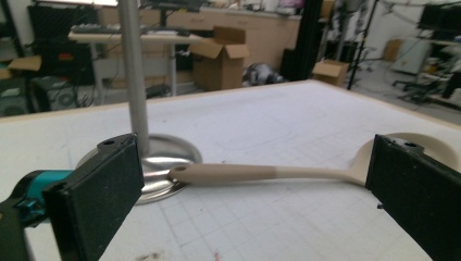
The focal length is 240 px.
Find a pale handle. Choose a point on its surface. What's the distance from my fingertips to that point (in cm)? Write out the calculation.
Where the fingertips would meet: at (250, 146), depth ~ 11.4 cm
Pale handle: at (196, 173), depth ~ 26.1 cm
Ahead = object depth - fingertip depth = 26.1 - 11.4 = 14.7 cm
Right of the fingertips ~ -4.8 cm
Down from the fingertips ~ 4.0 cm
Total distance = sqrt(ahead**2 + right**2 + down**2) = sqrt(14.7**2 + (-4.8)**2 + 4.0**2) = 16.0 cm
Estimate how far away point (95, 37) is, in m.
1.33
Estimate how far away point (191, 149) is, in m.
0.33
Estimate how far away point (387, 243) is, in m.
0.22
